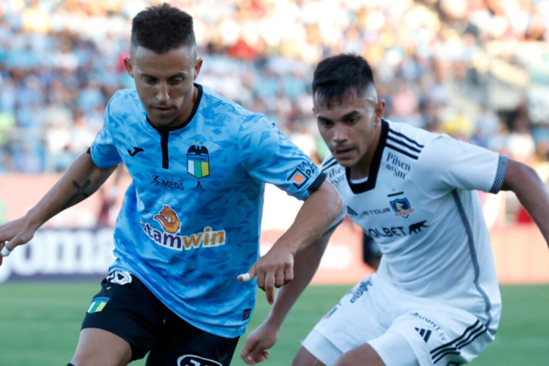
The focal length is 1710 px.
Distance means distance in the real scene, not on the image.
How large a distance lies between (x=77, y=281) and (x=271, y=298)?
21.5m

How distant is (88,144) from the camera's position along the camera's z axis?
30.7 m

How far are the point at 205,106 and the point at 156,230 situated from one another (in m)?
0.73

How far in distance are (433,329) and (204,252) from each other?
1.41m

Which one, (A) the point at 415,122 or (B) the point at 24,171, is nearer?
(B) the point at 24,171

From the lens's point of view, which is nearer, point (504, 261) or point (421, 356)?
point (421, 356)

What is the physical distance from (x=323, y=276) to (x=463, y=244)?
2078 cm

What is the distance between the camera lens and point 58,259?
92.2 feet

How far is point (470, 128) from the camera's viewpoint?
3925cm

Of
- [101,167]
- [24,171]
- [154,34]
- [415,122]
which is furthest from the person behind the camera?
[415,122]

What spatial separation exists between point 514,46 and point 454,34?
5.13 feet

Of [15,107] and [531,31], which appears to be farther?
[531,31]

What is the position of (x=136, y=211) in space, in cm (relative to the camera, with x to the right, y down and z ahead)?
(-73, 15, 907)

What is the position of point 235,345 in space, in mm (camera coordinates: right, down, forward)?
(-207, 867, 9070)

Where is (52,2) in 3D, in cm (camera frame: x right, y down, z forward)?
(-471, -382, 3612)

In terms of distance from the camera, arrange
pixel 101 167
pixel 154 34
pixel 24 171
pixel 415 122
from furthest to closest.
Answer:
pixel 415 122 → pixel 24 171 → pixel 101 167 → pixel 154 34

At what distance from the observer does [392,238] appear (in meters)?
9.79

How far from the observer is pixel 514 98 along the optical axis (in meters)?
42.2

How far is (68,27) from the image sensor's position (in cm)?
3550

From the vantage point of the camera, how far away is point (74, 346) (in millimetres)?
16719

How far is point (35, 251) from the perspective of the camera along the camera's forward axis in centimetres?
2805

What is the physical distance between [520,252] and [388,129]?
22.2 meters

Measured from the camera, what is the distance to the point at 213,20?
129ft
